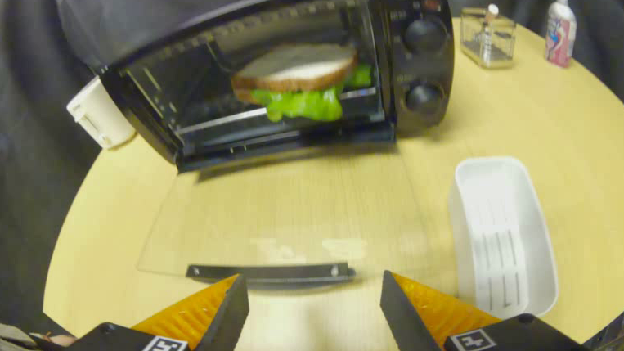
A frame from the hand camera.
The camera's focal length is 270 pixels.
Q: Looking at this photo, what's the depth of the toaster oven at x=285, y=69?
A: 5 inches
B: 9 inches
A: B
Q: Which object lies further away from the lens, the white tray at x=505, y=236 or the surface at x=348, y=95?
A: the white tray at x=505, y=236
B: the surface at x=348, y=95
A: B
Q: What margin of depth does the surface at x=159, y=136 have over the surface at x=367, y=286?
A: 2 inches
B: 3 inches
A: B
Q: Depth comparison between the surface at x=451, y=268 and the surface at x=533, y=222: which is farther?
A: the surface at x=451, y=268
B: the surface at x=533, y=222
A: A
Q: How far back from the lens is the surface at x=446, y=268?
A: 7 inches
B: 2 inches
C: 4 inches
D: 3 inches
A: A
